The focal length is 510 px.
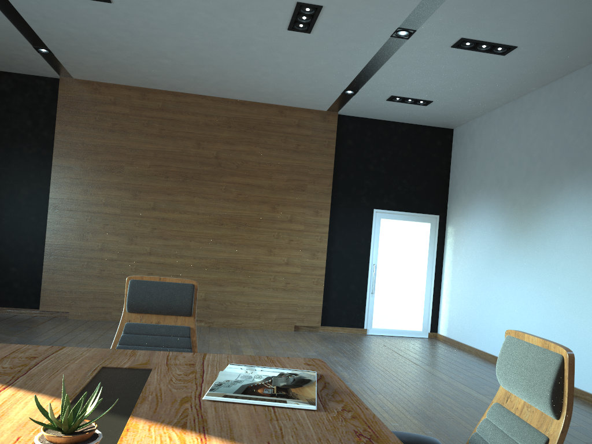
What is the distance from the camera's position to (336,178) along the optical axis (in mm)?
8718

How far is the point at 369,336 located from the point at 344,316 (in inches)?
20.8

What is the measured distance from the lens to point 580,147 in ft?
19.2

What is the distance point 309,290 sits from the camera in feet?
28.0

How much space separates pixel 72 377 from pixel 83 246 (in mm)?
6576

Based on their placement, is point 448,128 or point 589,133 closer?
point 589,133

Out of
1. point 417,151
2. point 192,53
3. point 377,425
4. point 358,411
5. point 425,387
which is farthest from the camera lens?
point 417,151

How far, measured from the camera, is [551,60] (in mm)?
5784

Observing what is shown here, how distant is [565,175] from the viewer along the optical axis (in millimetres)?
6056

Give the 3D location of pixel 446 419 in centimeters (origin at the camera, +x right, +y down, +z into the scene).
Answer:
(129, 149, 438)

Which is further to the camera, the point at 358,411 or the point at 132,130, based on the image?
the point at 132,130

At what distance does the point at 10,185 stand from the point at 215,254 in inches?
130

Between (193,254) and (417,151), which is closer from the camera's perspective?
(193,254)

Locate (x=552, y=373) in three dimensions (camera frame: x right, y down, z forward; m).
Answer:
(0.73, 0.36, 1.46)

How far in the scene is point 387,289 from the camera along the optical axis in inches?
350

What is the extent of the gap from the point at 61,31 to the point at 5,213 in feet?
10.4

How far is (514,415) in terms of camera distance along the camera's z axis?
5.41ft

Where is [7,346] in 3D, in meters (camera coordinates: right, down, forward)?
(-1.30, 0.45, 2.31)

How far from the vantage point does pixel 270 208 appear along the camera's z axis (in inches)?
332

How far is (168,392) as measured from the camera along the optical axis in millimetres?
1805

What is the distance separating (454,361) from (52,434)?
21.5 ft

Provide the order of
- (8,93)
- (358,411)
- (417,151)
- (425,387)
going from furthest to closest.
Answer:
1. (417,151)
2. (8,93)
3. (425,387)
4. (358,411)

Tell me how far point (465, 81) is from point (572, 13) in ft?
6.50
